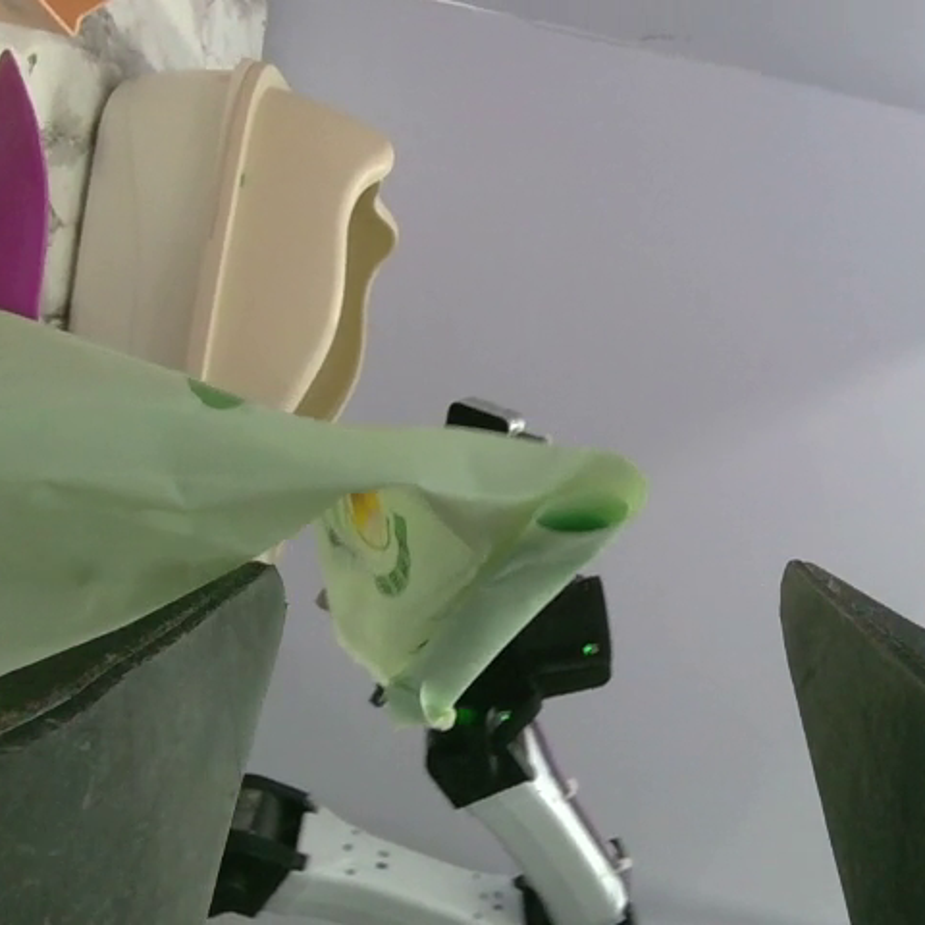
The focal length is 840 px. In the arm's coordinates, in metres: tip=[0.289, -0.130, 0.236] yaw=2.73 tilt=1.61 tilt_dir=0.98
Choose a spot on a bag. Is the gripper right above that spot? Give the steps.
Bag: pixel (6, 486)
Where the gripper would land: (212, 553)
Offset right in the image ≈ 0.002 m
Offset up in the image ≈ -0.008 m, ignoring height (the point only appears above the landing spot because of the viewpoint)
Image right, in the arm's axes = (cos(yaw), sin(yaw)) = (cos(2.73), sin(2.73)) = (-0.916, 0.400)
Image up, in the arm's axes = (-sin(yaw), cos(yaw)) = (-0.400, -0.916)
Move = offset right × image right + offset up × image up = 0.002 × (-0.916, 0.400) + (-0.008) × (-0.400, -0.916) = (0.001, 0.008) m
Goal = tip + move = (0.289, -0.130) + (0.001, 0.008) = (0.290, -0.122) m
Distance to move = √(0.001² + 0.008²) = 0.008 m
Lined up (within 0.02 m)? 0.008 < 0.02, so yes
